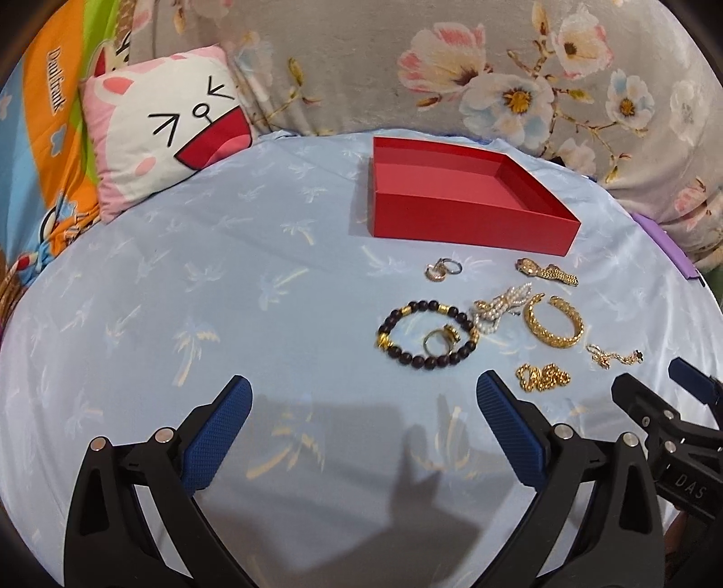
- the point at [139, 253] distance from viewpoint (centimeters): 24.8
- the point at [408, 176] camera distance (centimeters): 40.0
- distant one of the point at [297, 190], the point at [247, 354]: point at [297, 190]
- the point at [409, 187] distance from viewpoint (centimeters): 37.0
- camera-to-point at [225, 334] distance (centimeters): 17.9
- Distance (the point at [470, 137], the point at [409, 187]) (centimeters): 31.8
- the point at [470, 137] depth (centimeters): 53.0
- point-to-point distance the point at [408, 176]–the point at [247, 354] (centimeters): 35.2
